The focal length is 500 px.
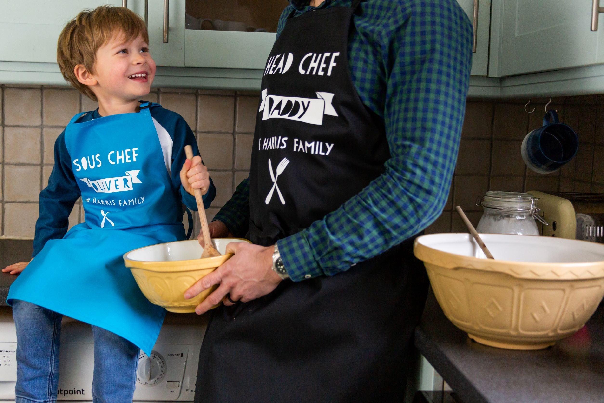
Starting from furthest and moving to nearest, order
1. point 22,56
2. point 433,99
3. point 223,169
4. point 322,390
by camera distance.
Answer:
point 223,169 > point 22,56 > point 322,390 > point 433,99

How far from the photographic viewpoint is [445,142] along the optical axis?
0.69 m

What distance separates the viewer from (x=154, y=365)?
1044 mm

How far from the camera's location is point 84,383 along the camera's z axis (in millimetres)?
1045

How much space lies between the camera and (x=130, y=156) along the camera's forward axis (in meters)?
1.08

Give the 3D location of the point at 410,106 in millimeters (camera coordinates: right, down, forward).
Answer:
(150, -130, 688)

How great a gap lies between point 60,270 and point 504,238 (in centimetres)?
82

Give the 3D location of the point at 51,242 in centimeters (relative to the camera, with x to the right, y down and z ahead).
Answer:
(-52, 9, 105)

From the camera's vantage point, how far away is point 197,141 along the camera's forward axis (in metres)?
1.53

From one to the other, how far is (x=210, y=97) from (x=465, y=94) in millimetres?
956

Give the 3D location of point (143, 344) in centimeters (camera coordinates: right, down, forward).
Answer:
(-29, 26, 92)

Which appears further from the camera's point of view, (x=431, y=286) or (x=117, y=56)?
(x=117, y=56)

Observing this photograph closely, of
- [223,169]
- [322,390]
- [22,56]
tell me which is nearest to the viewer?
[322,390]

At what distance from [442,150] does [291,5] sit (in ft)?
1.57

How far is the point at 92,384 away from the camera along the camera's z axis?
1016mm

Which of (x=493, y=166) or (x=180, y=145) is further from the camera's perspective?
(x=493, y=166)

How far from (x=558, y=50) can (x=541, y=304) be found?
55cm

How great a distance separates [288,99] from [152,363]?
62cm

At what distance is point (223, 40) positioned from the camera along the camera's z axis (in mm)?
1194

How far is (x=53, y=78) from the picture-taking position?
4.00 feet

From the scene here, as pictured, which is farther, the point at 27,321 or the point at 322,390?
the point at 27,321

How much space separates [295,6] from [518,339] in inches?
27.1

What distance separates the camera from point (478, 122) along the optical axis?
1540mm
